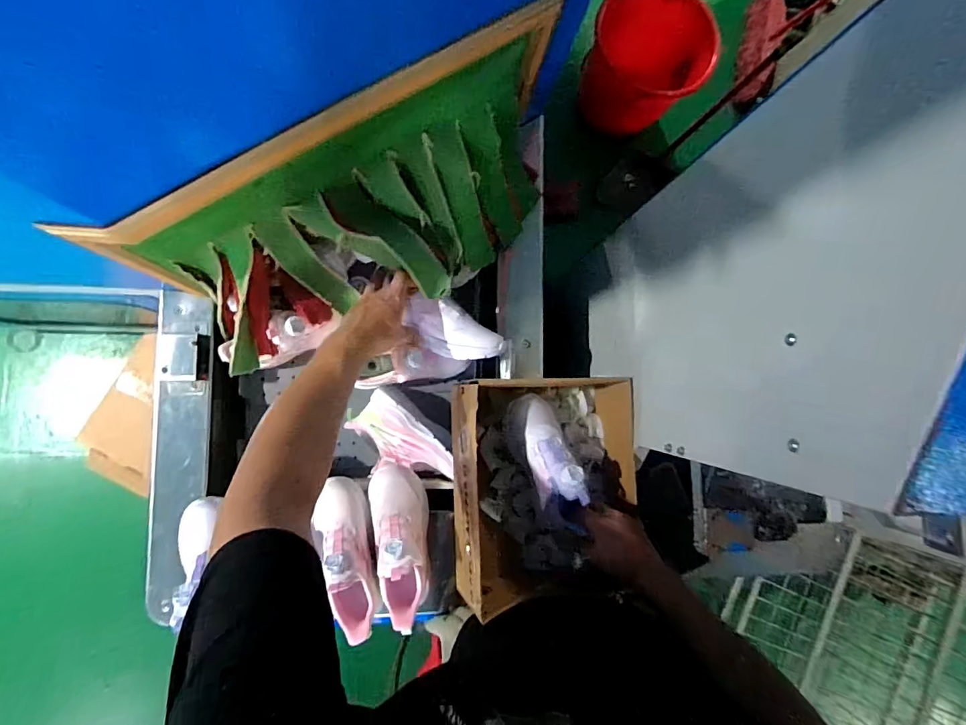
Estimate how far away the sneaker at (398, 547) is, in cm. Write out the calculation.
Edge pixels: (386, 460), (407, 635)
True size across the view ≈ 25.2 cm
Size in the image = √((407 − 386)² + (635 − 460)²) = 176 px
Focal length ≈ 470 px
Distance = focal length × true size ÷ size in the image = 470 × 25.2 ÷ 176 = 67.3 cm
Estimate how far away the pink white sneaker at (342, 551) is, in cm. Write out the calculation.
Edge pixels: (334, 476), (356, 645)
True size across the view ≈ 23.5 cm
Size in the image = √((356 − 334)² + (645 − 476)²) = 170 px
Distance = focal length × true size ÷ size in the image = 470 × 23.5 ÷ 170 = 65.0 cm
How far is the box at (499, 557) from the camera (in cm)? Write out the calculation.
Edge pixels: (487, 378), (487, 621)
True size across the view ≈ 36.6 cm
Size in the image = 621 − 378 = 243 px
Distance = focal length × true size ÷ size in the image = 470 × 36.6 ÷ 243 = 70.8 cm
